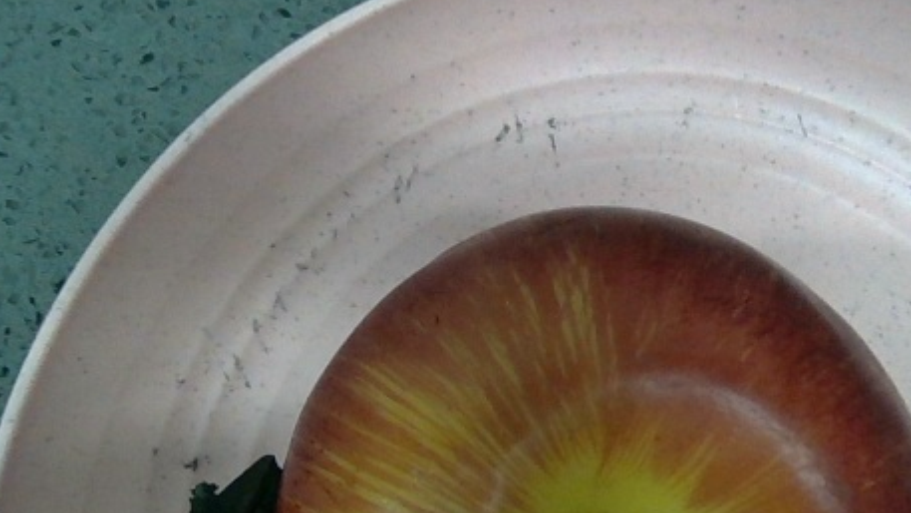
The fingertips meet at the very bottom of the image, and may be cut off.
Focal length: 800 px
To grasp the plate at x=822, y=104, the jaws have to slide right.
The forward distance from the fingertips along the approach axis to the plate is three inches.
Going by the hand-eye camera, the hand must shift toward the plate up.
